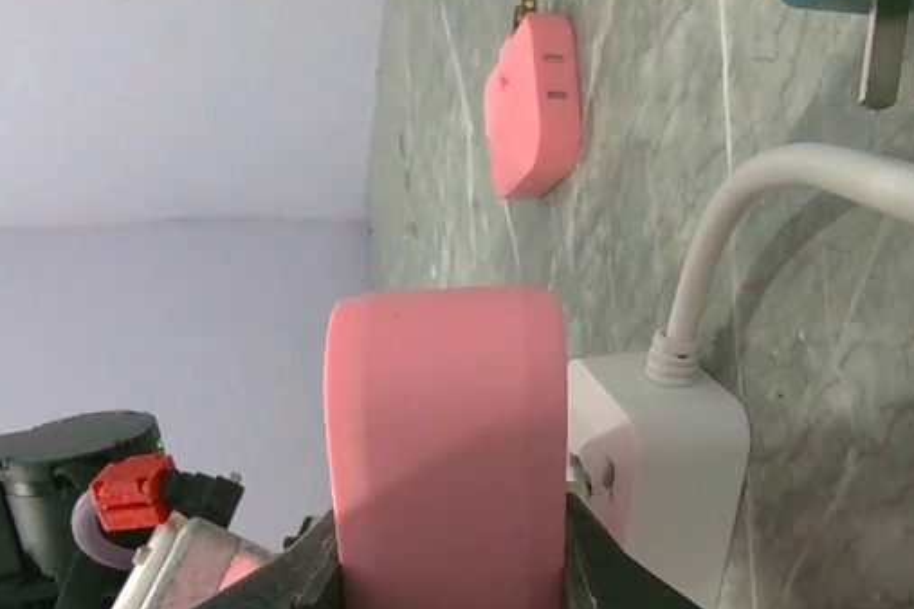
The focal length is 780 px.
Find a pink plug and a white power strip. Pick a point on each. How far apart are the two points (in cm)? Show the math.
Pink plug: at (447, 429), depth: about 9.7 cm
White power strip: at (649, 465), depth: about 18.5 cm
Gap across the image: about 4.3 cm
Depth gap = 18.5 - 9.7 = 8.8 cm
Straight-line distance = sqrt(gap across the image^2 + depth gap^2) = sqrt(4.3^2 + 8.8^2) = 9.8 cm
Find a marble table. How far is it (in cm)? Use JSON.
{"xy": [844, 445], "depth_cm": 15.8}
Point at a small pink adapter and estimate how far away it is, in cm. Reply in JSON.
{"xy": [534, 99], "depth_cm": 27.3}
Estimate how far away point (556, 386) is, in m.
0.097
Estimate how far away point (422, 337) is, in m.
0.097
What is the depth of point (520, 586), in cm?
10.3
